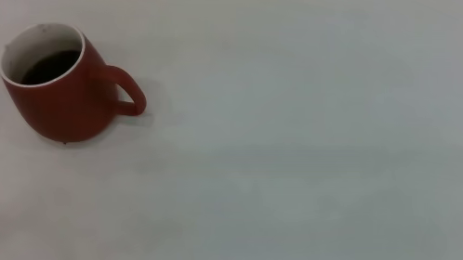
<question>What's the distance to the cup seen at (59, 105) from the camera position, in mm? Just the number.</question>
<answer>511</answer>
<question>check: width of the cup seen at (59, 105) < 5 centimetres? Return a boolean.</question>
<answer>false</answer>
